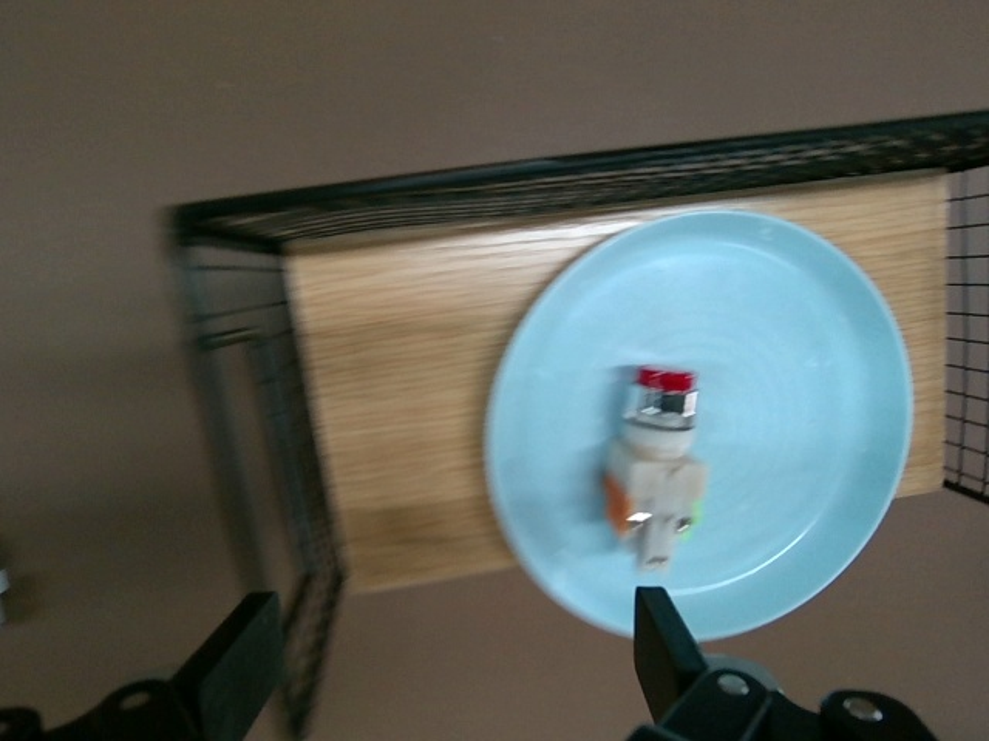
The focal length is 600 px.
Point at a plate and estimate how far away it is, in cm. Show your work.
Location: (736, 297)
Edges: (486, 426), (910, 426)
Size in pixels = 910 - 486 = 424 px
True size: about 19.4 cm
Depth = focal length * true size / size in pixels = 600 * 19.4 / 424 = 27.5 cm
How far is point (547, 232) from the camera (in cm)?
25.2
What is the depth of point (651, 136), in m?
0.403
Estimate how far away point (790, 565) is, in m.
0.283
